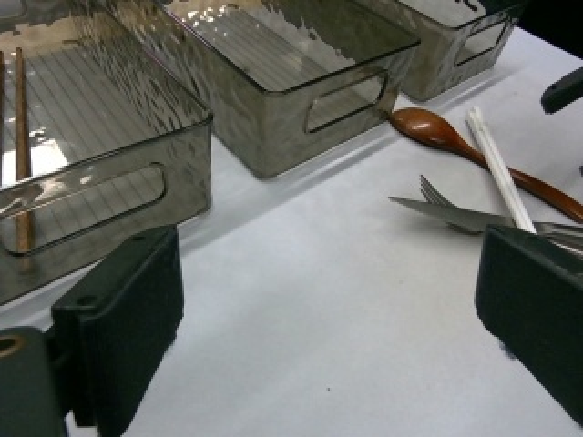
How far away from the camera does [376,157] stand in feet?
1.080

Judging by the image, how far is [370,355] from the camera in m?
0.221

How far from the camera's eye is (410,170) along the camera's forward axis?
0.325 metres

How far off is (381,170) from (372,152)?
0.072 ft

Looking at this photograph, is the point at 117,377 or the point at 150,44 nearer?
the point at 117,377

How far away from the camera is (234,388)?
0.665 ft

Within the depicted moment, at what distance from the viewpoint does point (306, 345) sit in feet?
0.726

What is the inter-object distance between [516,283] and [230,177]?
23.7 centimetres

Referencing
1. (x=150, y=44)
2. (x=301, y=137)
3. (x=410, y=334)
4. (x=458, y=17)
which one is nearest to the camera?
(x=410, y=334)

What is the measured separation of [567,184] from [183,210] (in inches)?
12.62

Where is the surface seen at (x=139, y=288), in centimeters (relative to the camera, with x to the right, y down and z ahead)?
(-2.8, 1.3, 7.4)

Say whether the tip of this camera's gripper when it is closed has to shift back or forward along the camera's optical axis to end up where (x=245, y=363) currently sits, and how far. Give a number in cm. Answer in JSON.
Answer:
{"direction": "forward", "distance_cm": 9.8}

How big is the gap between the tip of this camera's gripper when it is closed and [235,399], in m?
0.127

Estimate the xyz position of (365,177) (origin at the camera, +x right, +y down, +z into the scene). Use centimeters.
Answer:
(5.8, -3.2, 31.2)

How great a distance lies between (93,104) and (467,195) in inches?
12.30

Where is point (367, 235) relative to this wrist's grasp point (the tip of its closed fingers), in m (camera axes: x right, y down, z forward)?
(0.041, 0.004, 0.162)

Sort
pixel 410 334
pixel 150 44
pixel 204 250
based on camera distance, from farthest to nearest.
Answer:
pixel 150 44 > pixel 204 250 > pixel 410 334

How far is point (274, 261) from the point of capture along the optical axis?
25.4 cm

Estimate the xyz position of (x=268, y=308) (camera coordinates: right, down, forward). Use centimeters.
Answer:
(-1.3, 5.3, 23.3)

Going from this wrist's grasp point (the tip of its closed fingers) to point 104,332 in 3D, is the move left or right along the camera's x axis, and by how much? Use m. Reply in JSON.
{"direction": "left", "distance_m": 0.041}

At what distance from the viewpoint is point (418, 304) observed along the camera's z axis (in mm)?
245

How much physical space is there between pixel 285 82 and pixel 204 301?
0.770 ft

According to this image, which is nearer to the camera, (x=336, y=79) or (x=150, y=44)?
(x=336, y=79)

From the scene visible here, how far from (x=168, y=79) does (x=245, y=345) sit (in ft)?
0.545

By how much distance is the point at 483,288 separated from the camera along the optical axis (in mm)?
91

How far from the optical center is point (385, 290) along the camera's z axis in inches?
9.83

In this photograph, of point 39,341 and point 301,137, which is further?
point 301,137
